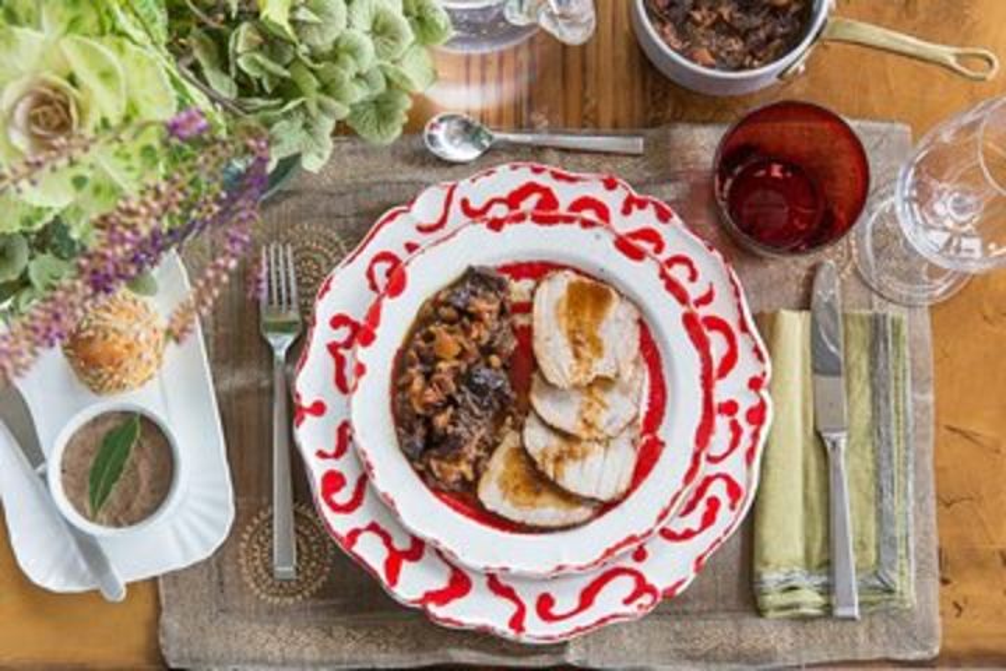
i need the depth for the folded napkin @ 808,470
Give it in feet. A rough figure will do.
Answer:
5 feet
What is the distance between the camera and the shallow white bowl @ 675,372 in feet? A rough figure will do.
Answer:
5 feet
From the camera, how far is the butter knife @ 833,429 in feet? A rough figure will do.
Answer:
5 feet
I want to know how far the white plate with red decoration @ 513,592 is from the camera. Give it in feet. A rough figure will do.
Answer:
5 feet
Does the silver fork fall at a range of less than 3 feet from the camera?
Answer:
No
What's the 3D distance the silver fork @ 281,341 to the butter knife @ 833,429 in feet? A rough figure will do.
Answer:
1 foot
